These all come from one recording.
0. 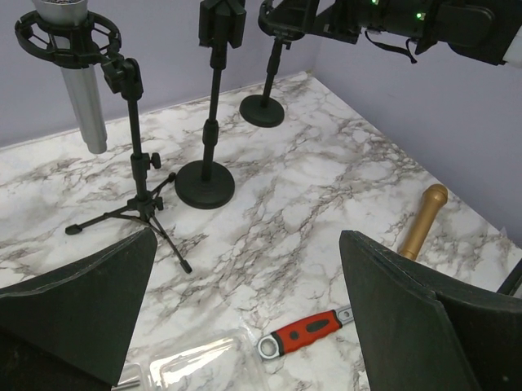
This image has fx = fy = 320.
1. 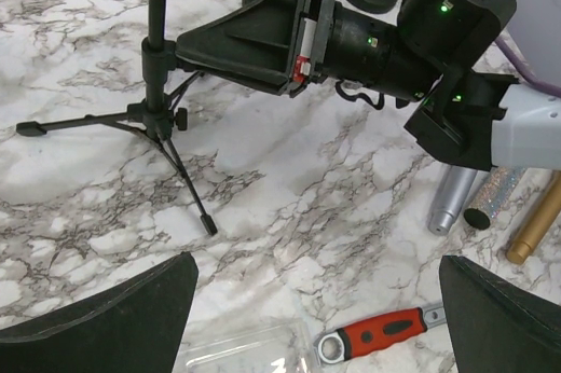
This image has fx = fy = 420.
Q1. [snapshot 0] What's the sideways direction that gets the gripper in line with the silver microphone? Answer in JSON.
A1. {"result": "left"}

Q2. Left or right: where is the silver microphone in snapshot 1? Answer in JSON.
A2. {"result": "right"}

